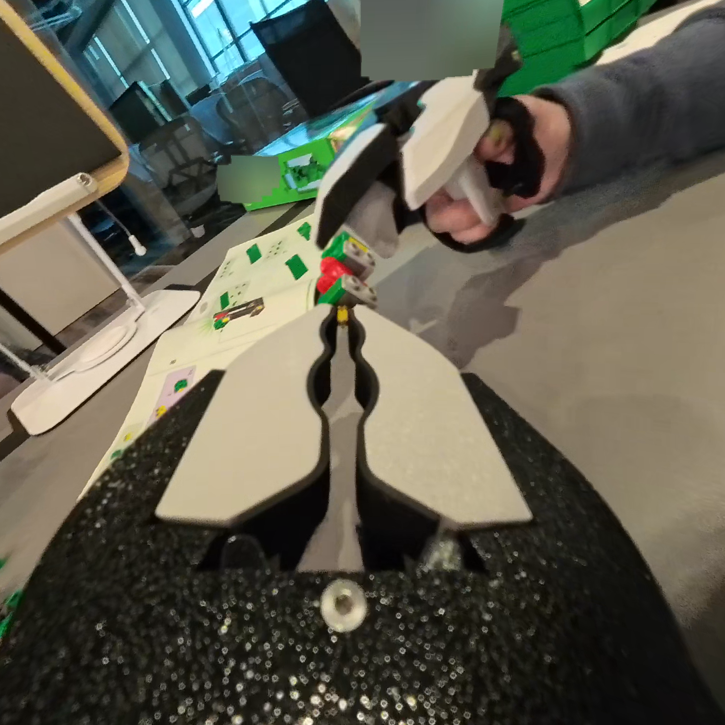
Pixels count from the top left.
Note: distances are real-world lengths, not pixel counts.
The direct distance between the spot at pixel (499, 706) and the spot at pixel (375, 382) works out to 5.9 cm.
The distance between the lens and the spot at pixel (712, 505) is 13.9 cm.
The actual distance between the spot at pixel (57, 176) and the spot at pixel (440, 196) is close to 40.7 cm.
The distance between the lens and the spot at pixel (38, 545) is 25.1 cm.
In camera coordinates, the spot at pixel (421, 540) has a depth of 7.2 cm.
The estimated depth of the spot at pixel (499, 706) from the camera is 4.6 cm.
Relative to the spot at pixel (375, 382), the spot at pixel (440, 196) is further back by 13.9 cm.
The distance from the camera to the spot at pixel (57, 176) comes out to 37.3 cm.
